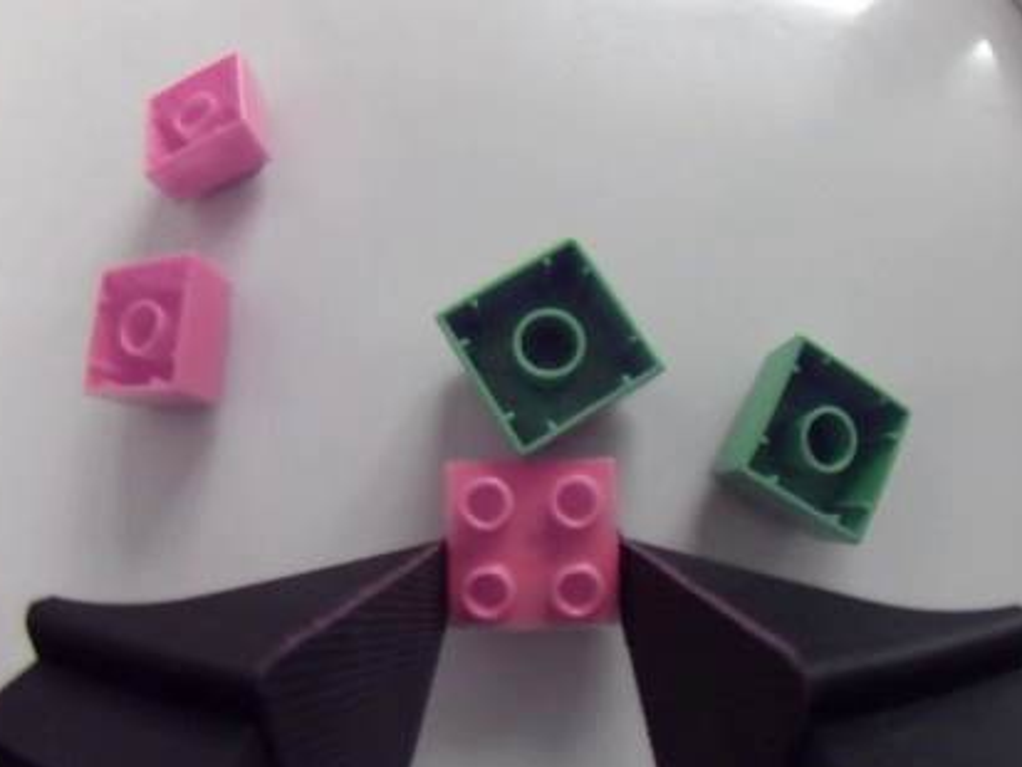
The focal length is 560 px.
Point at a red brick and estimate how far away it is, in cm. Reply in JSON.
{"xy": [535, 540], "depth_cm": 9.9}
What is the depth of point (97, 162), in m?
0.139
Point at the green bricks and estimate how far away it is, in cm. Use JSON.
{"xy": [550, 350], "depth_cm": 11.2}
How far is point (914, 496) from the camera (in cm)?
11.9
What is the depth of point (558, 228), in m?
0.130
